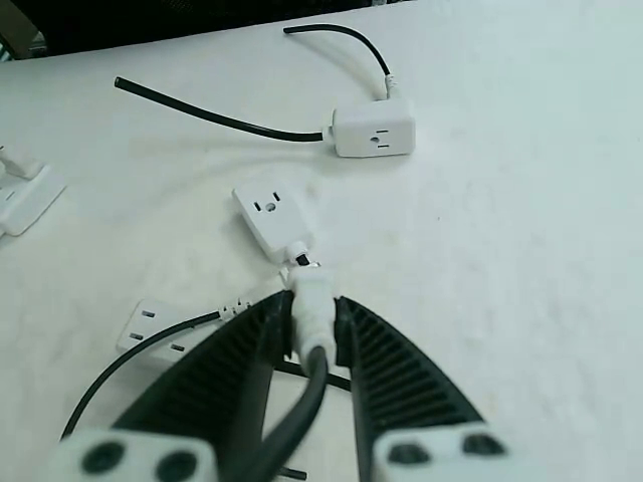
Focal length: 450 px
(1) Distance from camera: which is greater, the spot at pixel (429, 186) or the spot at pixel (133, 41)? Tell me briefly.
Solution: The spot at pixel (133, 41), I'd say.
(2) If you stretched a string from the spot at pixel (523, 95) straight to the spot at pixel (615, 216), how long would it be? No need to be exact. Tell me briefly.
Solution: Around 108 mm, point to point.
(3) I need the actual distance from the spot at pixel (429, 186) to the spot at pixel (103, 143), not the on-screen one. No need to be exact. Tell me briefly.
Solution: ~234 mm
(4) From where this photo was taken, how far away is the spot at pixel (523, 95)? No need to be exact. Tell me briefly.
Solution: I'd say 311 mm.
